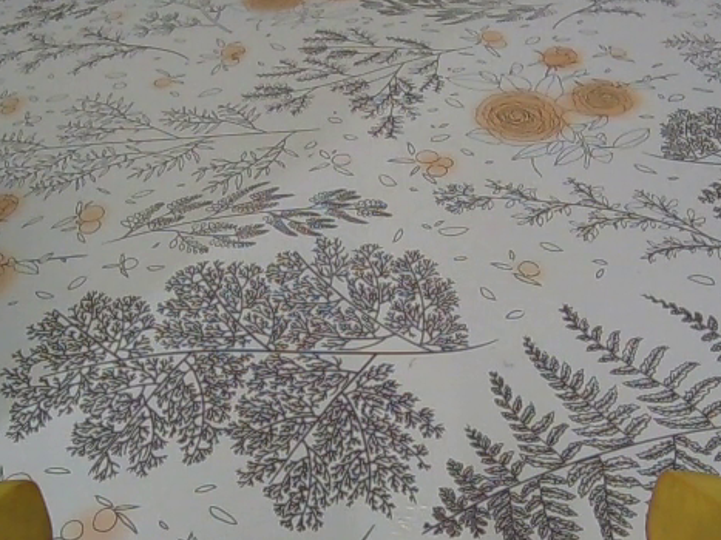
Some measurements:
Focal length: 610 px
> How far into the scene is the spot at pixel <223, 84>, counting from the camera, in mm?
Its depth is about 307 millimetres.
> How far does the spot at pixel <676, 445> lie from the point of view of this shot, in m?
I'd estimate 0.174 metres.
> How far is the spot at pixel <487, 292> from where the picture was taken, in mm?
The depth is 213 millimetres.
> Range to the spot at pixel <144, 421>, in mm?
The depth is 184 millimetres.
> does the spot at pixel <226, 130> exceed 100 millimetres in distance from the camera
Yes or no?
yes
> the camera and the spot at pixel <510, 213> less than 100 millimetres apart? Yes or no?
no
